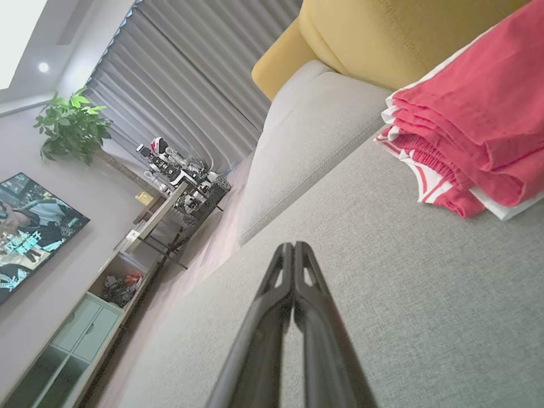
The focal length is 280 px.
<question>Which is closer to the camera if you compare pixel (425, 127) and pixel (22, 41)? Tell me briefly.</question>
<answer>Pretty sure it's pixel (425, 127).</answer>
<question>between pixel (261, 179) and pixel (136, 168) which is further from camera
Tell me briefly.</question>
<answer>pixel (136, 168)</answer>
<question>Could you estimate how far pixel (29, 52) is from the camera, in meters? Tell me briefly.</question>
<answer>I'd say 2.64 m.</answer>
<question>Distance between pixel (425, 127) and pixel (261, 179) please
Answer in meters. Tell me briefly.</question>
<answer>roughly 0.65 m</answer>
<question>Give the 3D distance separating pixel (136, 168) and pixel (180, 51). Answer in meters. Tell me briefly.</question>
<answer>It comes to 1.37 m.</answer>
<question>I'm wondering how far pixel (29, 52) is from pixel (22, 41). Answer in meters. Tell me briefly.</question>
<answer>About 0.19 m.</answer>
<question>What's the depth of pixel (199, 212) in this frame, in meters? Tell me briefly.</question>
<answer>Around 2.77 m.</answer>
